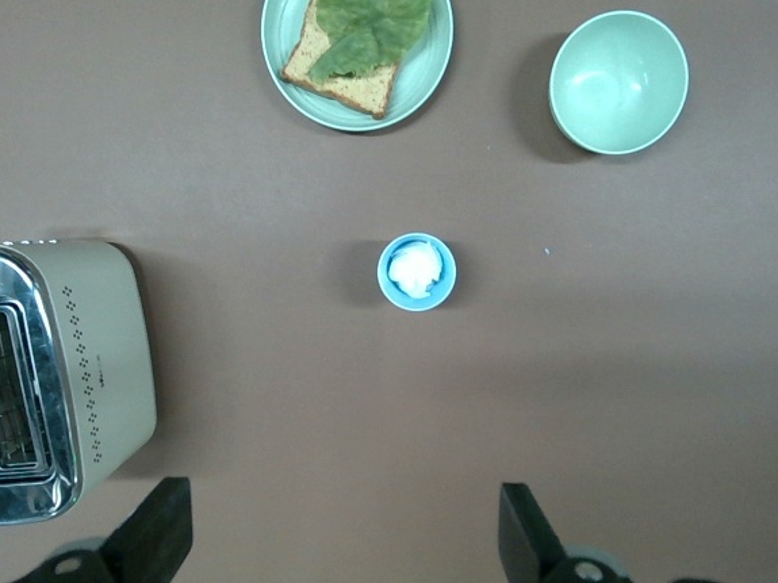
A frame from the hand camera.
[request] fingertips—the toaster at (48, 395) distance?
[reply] Around 39.3 cm, I'd say.
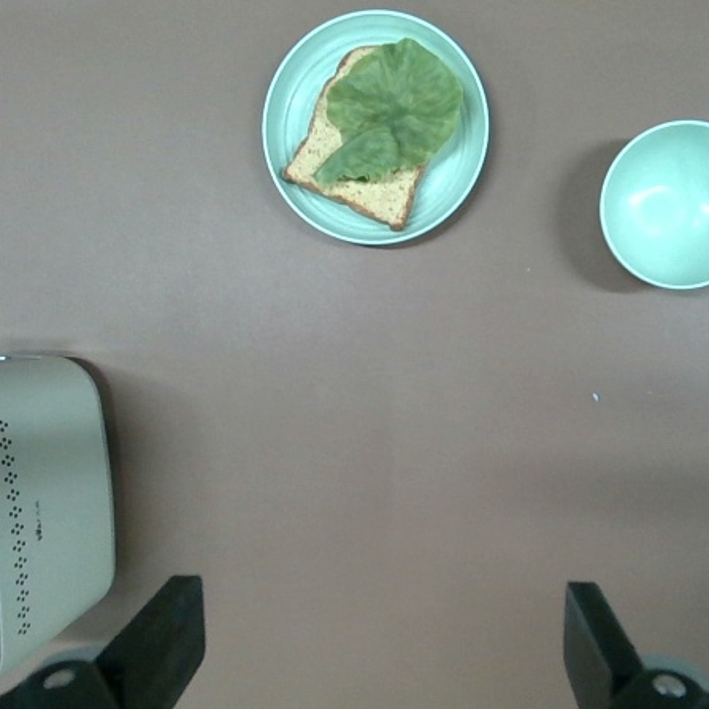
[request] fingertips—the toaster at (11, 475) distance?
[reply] Around 41.7 cm, I'd say.
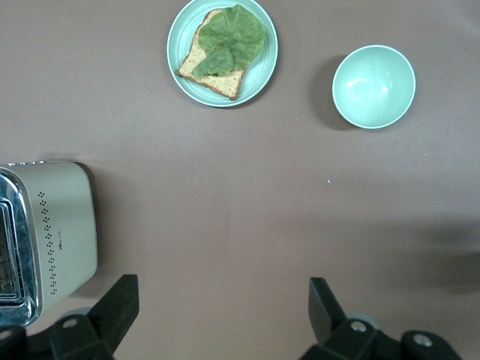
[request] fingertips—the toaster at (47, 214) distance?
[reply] Around 40.8 cm, I'd say.
